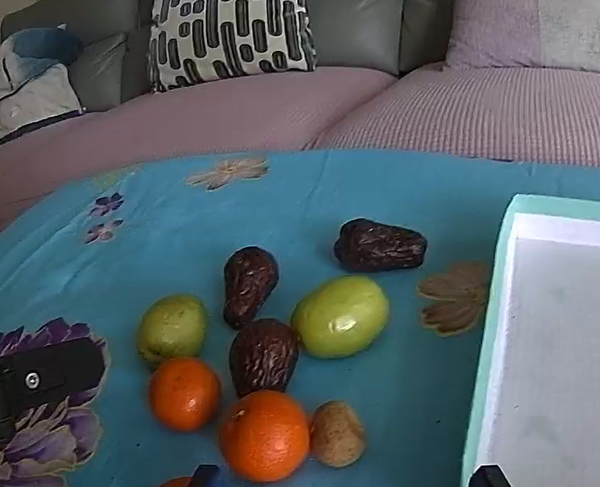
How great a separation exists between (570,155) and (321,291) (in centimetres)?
34.3

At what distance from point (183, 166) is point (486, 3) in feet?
1.909

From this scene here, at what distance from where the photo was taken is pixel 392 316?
263 millimetres

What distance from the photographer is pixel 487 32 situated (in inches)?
28.40

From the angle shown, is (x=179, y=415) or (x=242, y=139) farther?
(x=242, y=139)

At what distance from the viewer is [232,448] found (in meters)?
0.180

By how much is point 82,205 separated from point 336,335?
40.1 centimetres

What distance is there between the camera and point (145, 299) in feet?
1.074

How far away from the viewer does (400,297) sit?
276 mm

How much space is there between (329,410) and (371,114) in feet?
1.591

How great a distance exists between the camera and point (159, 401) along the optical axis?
21.2 cm

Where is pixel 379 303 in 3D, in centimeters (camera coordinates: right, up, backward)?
(4.0, -3.0, -23.9)

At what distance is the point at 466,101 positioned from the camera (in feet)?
1.847

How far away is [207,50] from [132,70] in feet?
1.519

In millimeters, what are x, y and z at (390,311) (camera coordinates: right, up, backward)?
(50, -37, -267)

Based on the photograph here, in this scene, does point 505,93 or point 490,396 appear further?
point 505,93

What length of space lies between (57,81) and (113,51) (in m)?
0.188

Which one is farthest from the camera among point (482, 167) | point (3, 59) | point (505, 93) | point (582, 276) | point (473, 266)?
point (3, 59)

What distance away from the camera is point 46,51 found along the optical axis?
126.8 centimetres

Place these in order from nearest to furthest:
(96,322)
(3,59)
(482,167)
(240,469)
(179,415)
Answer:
(240,469)
(179,415)
(96,322)
(482,167)
(3,59)

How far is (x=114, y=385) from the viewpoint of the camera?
25.4cm

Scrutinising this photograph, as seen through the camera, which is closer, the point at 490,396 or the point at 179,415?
the point at 490,396

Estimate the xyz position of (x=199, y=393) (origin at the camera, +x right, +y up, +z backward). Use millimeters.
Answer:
(-47, -67, -213)
